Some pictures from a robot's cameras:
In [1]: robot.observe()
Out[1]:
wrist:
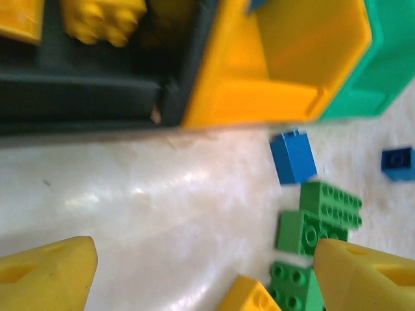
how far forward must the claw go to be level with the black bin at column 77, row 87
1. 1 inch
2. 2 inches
1
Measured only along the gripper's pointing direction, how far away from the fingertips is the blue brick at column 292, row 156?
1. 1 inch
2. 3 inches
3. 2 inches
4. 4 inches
4
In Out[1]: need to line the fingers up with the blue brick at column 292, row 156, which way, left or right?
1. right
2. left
1
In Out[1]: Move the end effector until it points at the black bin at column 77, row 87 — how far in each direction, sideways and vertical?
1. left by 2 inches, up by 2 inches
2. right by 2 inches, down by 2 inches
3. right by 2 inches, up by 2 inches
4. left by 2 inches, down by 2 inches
1
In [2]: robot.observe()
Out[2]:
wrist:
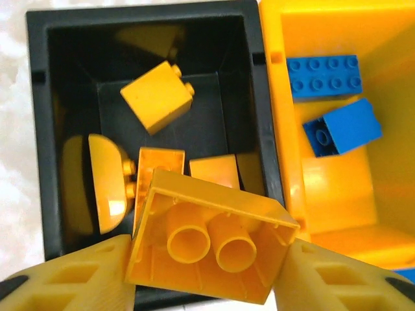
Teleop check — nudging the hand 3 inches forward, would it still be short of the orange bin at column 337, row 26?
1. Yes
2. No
1
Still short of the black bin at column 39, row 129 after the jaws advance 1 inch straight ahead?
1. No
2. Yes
2
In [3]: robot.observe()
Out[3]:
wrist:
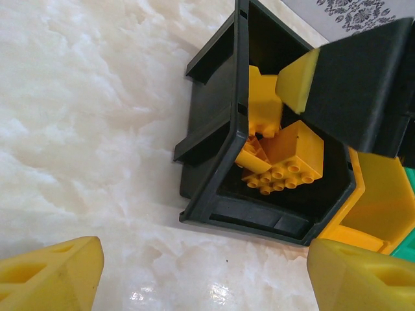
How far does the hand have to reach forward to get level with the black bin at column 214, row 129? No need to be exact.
3 inches
